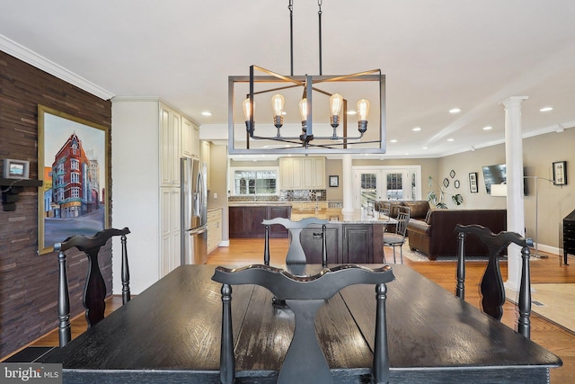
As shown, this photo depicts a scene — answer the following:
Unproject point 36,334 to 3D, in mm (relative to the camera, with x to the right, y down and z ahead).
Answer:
(-2049, 1166, 2492)

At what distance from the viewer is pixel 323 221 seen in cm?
225

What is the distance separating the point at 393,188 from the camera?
10.1 metres

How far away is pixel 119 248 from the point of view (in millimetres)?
3527

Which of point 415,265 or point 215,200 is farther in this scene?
point 215,200

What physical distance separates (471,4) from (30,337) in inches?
154

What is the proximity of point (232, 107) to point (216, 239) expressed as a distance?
4.98 meters

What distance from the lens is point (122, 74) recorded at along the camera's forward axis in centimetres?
285

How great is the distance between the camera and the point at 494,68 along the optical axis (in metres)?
2.75

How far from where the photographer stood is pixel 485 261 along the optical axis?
5113 mm

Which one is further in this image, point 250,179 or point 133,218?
point 250,179

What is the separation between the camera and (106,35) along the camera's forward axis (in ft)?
6.99

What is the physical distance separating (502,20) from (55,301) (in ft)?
13.4

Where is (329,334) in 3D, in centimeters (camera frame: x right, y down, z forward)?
(15, 53, 112)

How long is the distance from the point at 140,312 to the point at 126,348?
329mm

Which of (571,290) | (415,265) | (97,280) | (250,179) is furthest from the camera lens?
(250,179)

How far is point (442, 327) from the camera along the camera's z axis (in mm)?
1174

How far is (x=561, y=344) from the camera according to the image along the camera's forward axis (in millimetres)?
2383

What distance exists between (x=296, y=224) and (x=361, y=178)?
837 cm

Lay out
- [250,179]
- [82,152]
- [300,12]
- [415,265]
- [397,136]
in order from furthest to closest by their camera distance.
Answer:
[250,179], [397,136], [415,265], [82,152], [300,12]

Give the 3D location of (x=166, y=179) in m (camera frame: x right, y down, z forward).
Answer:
(-1.48, -0.15, 3.75)

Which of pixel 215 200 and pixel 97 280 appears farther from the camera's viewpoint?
pixel 215 200

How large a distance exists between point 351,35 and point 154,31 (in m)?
1.36
